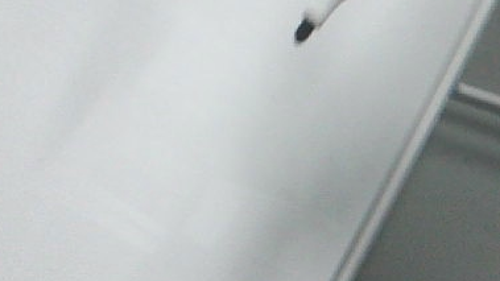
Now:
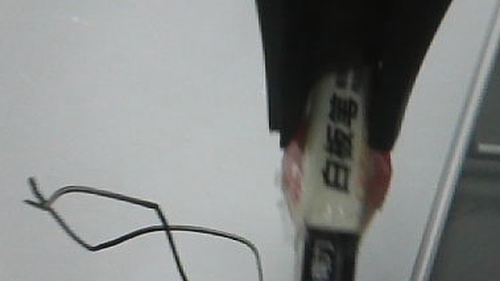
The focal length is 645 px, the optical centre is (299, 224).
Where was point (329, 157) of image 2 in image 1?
moved
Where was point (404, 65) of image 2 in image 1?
moved
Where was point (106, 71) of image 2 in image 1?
out of view
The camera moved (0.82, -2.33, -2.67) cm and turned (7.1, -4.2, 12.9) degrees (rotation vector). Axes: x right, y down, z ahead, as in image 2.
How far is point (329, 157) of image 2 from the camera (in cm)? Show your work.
Match in image 1: it moved, so can't triangulate
Estimated depth ≈ 14.6 cm
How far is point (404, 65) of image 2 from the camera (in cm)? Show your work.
Match in image 1: it moved, so can't triangulate
Estimated depth ≈ 14.0 cm
